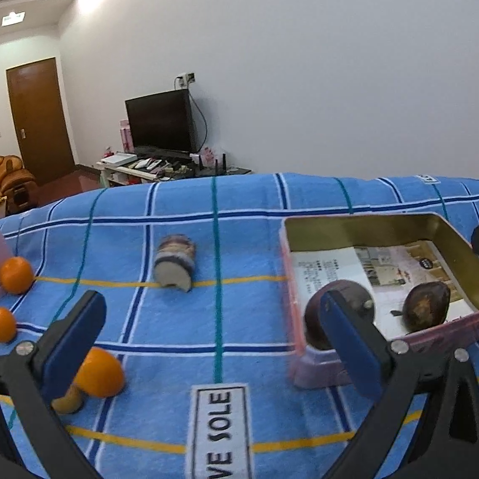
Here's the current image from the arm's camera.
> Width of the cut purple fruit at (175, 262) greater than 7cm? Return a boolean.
False
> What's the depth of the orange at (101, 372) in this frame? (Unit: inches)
Somewhere near 5.2in.
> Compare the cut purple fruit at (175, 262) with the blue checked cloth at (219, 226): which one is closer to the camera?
the cut purple fruit
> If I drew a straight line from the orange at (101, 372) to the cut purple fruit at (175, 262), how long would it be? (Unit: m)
I'd say 0.118m.
